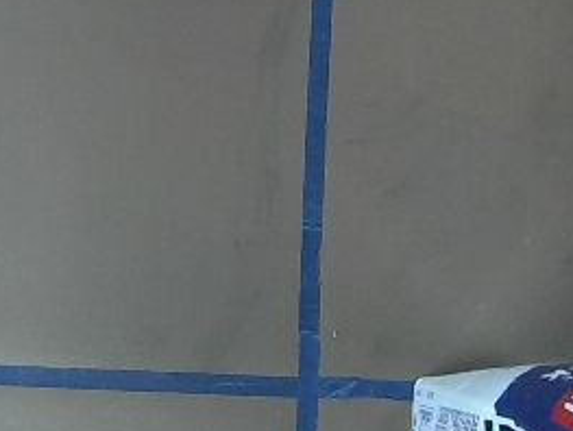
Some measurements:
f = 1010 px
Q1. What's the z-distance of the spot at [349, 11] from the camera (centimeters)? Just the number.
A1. 49.4

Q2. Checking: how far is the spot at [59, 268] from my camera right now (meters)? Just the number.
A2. 0.479

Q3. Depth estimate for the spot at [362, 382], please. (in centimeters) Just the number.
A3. 48.4

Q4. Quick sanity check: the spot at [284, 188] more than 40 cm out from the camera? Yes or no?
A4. Yes

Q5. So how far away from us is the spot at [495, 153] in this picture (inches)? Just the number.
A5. 19.4

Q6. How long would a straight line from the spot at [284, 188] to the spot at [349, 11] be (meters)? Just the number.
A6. 0.091

